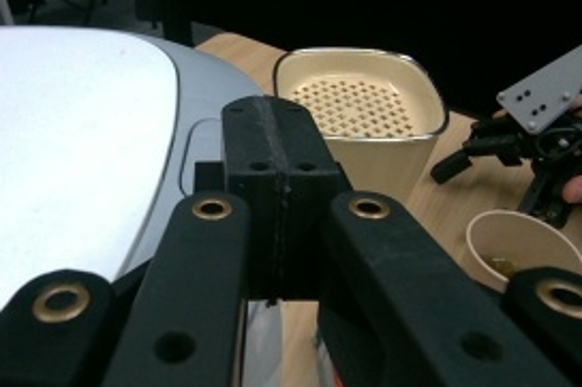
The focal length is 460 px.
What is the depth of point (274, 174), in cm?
8.6
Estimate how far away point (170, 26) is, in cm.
171.8
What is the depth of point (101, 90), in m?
0.173
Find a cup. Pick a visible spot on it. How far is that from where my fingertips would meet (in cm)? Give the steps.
Where the fingertips would meet: pixel (271, 176), depth ≈ 11.2 cm
Cup: pixel (514, 242), depth ≈ 36.6 cm
Ahead = object depth - fingertip depth = 36.6 - 11.2 = 25.4 cm
Right of the fingertips ≈ 21.8 cm
Down from the fingertips ≈ 6.8 cm
Total distance = √(ahead² + right² + down²) = √(25.4² + 21.8² + 6.8²) = 34.2 cm
